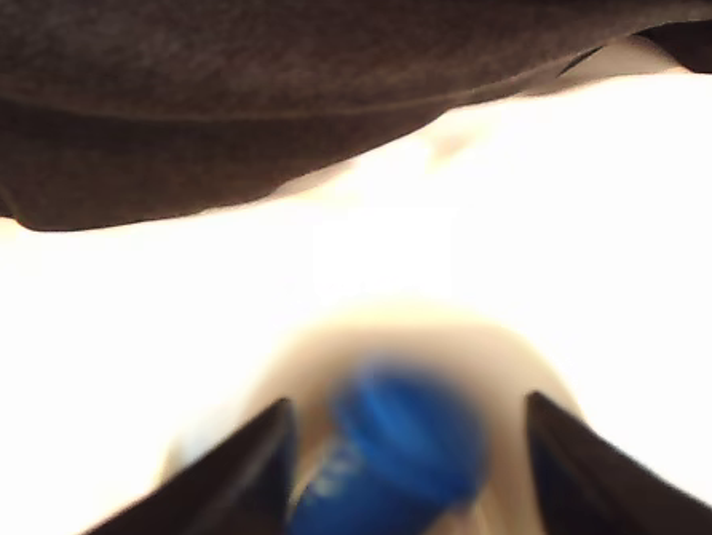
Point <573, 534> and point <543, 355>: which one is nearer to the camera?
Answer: Looking at point <573, 534> and point <543, 355>, the camera sits closer to point <573, 534>.
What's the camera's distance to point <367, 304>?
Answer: The distance from the camera to point <367, 304> is 26.4 cm.
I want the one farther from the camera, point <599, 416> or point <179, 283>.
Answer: Comparing point <599, 416> with point <179, 283>, the object at greater depth is point <179, 283>.
